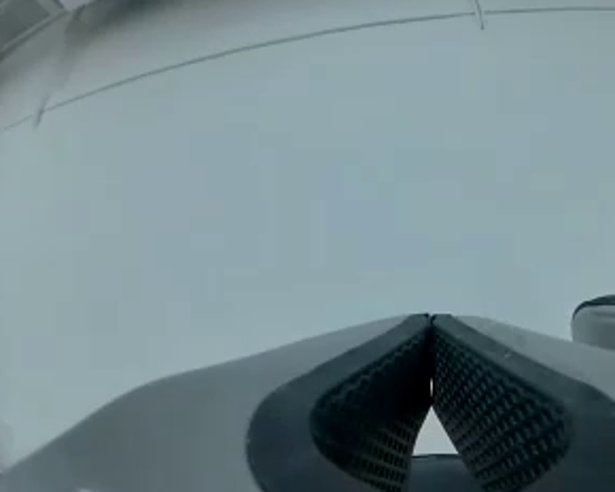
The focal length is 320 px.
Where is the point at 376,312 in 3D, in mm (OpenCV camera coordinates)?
(188, 196, 932)

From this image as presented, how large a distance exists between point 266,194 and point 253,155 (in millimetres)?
169

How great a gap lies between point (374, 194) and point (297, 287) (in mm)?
372

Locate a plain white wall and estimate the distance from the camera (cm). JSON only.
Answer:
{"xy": [448, 111], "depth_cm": 94.6}

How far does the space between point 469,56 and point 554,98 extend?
37.2 centimetres

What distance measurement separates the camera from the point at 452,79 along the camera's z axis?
96.0 centimetres

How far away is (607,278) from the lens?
675 mm

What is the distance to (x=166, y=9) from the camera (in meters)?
1.69

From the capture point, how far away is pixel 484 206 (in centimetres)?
85.5

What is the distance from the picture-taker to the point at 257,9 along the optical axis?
4.577 ft

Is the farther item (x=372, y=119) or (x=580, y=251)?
(x=372, y=119)

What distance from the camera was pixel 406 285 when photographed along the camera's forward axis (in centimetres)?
91.2

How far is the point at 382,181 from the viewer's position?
0.99 m

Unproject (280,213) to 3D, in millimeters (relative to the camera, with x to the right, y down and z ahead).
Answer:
(-89, -106, 1104)

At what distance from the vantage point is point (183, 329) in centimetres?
116.1

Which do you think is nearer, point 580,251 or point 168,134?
point 580,251

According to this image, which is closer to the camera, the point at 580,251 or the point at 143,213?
the point at 580,251

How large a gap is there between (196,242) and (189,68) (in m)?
0.86
